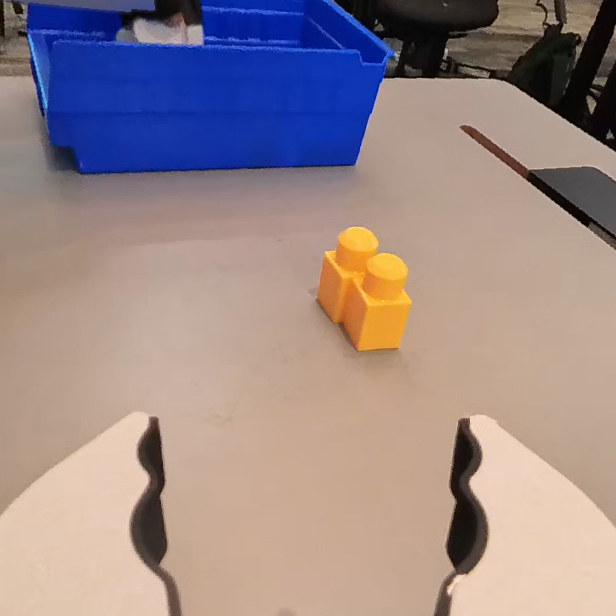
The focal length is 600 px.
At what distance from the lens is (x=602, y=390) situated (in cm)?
40.9

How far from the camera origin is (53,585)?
0.243 ft

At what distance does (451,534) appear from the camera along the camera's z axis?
0.327ft

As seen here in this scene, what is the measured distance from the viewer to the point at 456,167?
69.0 cm

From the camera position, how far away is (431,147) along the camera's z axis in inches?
28.36

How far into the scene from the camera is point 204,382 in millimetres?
366

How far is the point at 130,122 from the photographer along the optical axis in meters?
0.55

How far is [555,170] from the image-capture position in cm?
72.3
